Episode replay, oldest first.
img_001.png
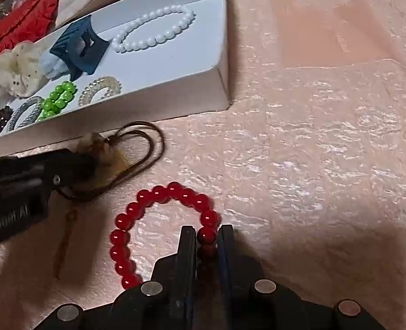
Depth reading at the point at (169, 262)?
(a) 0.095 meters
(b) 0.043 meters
a
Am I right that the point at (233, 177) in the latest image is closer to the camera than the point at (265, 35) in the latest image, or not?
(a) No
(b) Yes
b
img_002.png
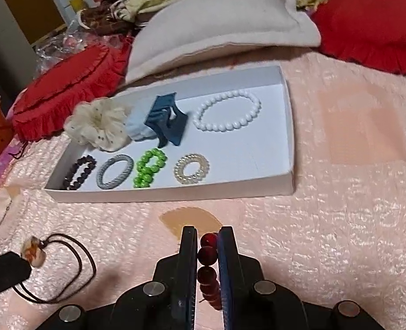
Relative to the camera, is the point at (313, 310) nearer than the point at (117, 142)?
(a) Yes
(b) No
a
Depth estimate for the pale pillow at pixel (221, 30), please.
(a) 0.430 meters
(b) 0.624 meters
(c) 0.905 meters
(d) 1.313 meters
a
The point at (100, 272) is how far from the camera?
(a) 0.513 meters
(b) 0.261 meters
b
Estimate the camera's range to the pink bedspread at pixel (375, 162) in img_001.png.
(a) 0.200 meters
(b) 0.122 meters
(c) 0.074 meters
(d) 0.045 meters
b
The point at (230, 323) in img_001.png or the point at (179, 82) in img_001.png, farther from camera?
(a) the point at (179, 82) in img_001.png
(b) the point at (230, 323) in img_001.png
a
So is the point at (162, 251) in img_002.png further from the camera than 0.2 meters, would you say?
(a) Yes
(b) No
a
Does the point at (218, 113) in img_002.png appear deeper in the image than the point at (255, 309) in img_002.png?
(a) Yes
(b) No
a
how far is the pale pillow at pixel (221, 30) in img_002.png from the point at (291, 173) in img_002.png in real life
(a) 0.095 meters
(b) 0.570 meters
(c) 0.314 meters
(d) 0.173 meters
c
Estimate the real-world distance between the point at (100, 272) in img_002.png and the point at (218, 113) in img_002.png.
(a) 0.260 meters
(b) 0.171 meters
a
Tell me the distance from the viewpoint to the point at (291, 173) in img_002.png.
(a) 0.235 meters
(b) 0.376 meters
a
